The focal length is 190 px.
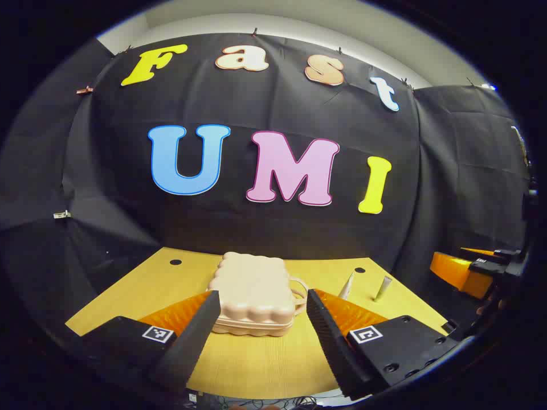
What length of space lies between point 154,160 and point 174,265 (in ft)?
1.683

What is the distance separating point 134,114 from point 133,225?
0.614 meters

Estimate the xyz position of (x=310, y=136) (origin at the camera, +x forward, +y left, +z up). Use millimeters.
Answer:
(669, -151, 310)

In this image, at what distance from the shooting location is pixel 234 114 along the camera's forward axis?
62.2 centimetres

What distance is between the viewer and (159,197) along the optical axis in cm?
67.0

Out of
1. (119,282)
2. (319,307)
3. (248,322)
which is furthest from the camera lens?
(119,282)

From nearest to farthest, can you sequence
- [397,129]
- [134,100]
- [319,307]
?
1. [319,307]
2. [134,100]
3. [397,129]

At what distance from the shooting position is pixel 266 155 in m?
0.663

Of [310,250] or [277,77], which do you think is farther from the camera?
[310,250]

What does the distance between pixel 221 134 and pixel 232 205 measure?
32.0 cm

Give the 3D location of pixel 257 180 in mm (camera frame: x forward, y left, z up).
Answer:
(688, 61, 108)

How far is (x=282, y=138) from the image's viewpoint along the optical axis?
65.2 centimetres

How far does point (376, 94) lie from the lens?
0.646 m

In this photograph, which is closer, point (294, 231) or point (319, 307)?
point (319, 307)

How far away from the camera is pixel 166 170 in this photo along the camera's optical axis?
2.045 feet

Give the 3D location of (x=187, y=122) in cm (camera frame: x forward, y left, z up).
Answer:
(60.2, 33.9, 37.8)

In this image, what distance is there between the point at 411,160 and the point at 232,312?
3.477ft

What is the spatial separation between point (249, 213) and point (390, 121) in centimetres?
85.7

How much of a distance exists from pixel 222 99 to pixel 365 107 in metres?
0.636

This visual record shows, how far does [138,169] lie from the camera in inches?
24.25

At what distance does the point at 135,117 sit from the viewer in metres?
0.552

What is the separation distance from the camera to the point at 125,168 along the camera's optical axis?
604mm
